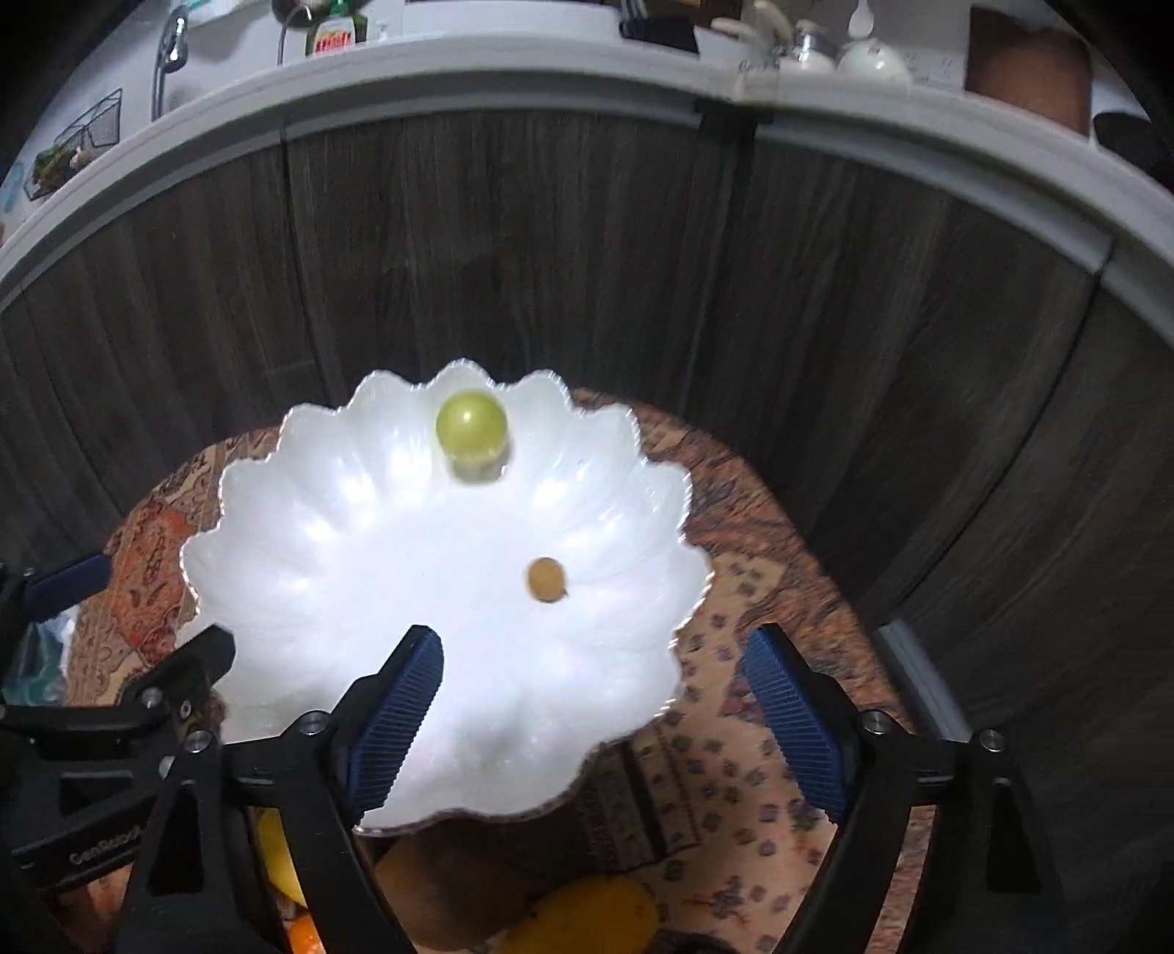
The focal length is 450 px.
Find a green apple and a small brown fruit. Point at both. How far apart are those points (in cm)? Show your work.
Green apple: pixel (471, 426), depth ≈ 26.5 cm
Small brown fruit: pixel (547, 578), depth ≈ 24.6 cm
Offset across the image ≈ 10.0 cm
Depth offset = 26.5 - 24.6 = 1.9 cm
Straight-line distance = √(offset across the image² + depth offset²) = √(10.0² + 1.9²) = 10.2 cm
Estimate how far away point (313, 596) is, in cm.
23.0
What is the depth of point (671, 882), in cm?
15.1
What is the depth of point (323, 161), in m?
0.253
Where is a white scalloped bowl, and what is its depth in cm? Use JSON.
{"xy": [308, 558], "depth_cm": 24.3}
